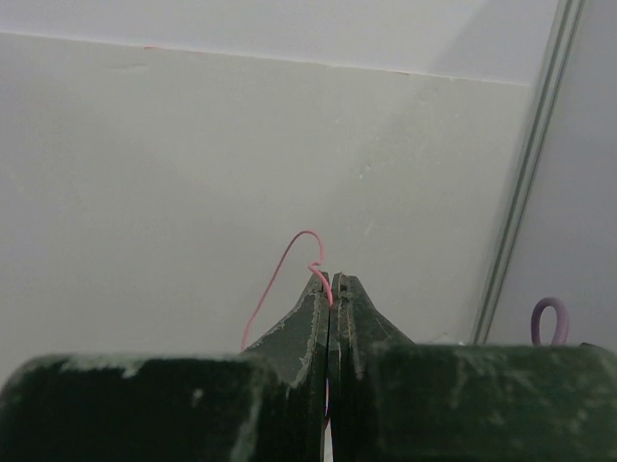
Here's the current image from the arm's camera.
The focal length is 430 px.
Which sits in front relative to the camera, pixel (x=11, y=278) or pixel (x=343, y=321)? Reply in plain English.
Closer: pixel (x=343, y=321)
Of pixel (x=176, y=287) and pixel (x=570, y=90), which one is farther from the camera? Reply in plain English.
It would be pixel (x=570, y=90).
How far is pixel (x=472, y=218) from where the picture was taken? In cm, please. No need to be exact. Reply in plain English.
Its depth is about 75 centimeters.
